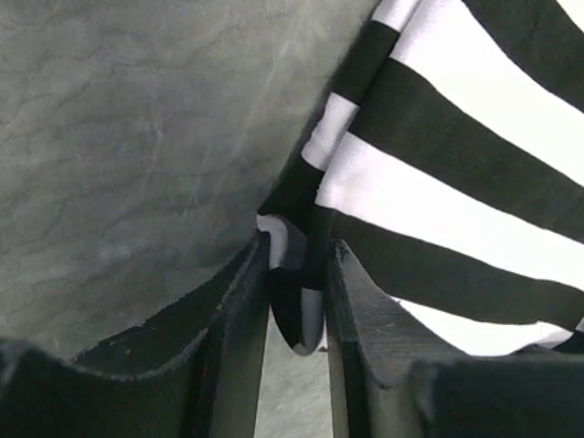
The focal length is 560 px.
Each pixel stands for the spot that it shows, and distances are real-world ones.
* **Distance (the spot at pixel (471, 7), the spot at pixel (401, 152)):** 0.04 metres.
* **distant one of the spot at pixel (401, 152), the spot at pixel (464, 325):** The spot at pixel (464, 325).
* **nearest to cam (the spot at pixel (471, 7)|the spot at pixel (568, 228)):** The spot at pixel (471, 7).
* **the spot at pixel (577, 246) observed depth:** 0.22 metres.
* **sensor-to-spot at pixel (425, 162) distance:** 0.15 metres.
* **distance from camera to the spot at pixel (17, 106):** 0.10 metres.
